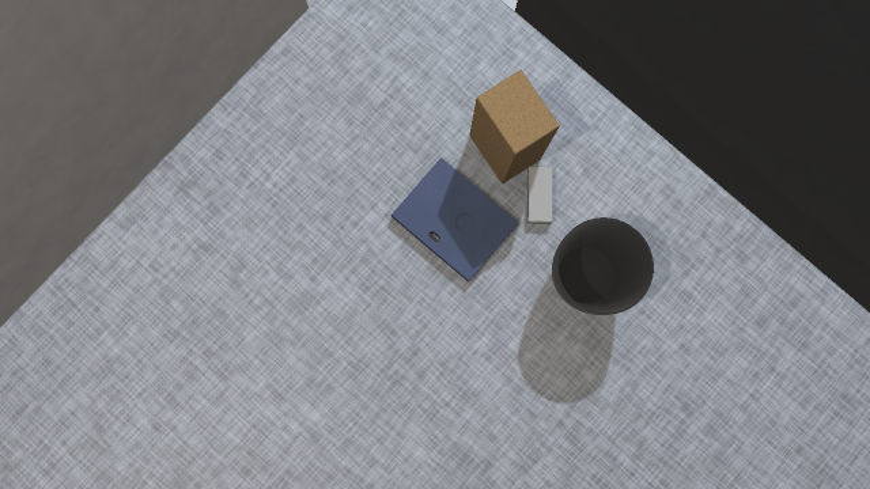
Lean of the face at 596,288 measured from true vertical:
90 degrees
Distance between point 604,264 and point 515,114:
18.6 centimeters
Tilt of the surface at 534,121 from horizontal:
0 degrees
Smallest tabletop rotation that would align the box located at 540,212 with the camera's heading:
2 degrees
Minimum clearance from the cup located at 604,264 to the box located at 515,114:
7.5 centimeters
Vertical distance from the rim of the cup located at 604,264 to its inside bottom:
8.7 centimeters
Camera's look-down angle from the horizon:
82 degrees
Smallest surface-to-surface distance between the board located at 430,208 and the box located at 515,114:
2.1 centimeters
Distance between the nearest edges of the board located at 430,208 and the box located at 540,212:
0.9 centimeters
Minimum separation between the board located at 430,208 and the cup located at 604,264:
4.8 centimeters
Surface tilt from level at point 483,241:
0 degrees
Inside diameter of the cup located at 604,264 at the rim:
7.9 centimeters
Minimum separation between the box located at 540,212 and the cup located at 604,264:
2.7 centimeters
